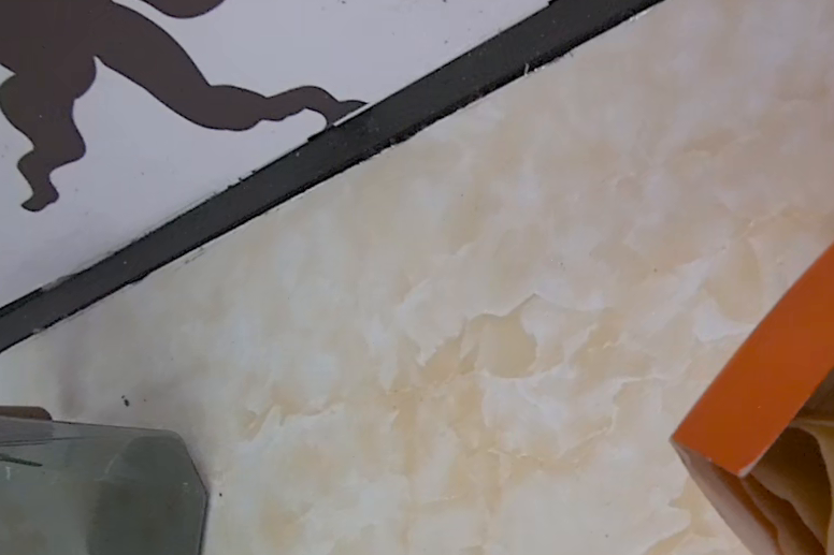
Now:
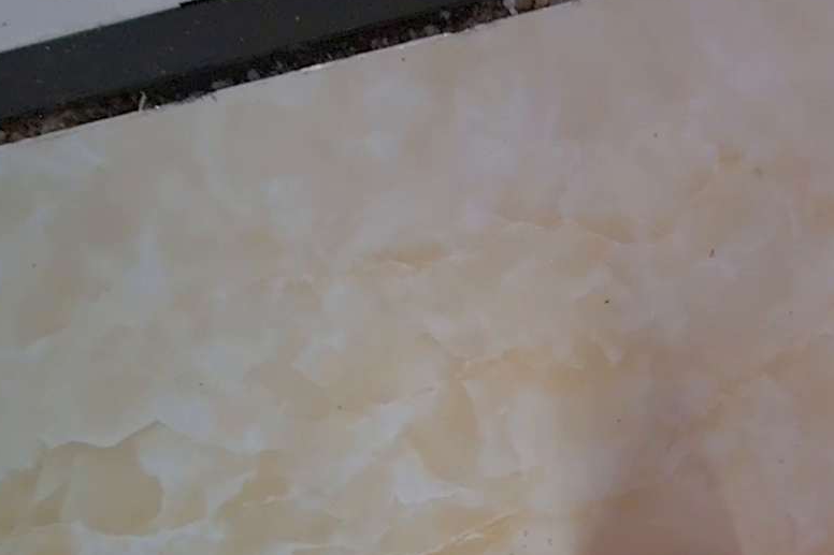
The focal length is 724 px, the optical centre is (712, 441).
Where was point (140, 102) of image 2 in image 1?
[525, 70]
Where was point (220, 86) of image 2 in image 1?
[575, 46]
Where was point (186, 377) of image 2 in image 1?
[553, 259]
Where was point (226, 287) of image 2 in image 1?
[579, 190]
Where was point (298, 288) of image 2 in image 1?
[627, 183]
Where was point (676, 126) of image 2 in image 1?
out of view
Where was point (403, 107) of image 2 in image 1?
[703, 30]
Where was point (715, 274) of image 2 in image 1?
out of view
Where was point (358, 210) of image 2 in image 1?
[670, 116]
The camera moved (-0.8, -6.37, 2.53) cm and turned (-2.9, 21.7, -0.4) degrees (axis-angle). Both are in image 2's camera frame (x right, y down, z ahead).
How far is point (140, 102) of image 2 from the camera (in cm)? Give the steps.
In image 1: (525, 70)
Lens distortion: small, but non-square pixels can throw off triangulation
Depth by eye ≈ 22.2 cm
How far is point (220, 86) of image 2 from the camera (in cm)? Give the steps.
In image 1: (575, 46)
Lens distortion: small, but non-square pixels can throw off triangulation
Depth by eye ≈ 22.3 cm
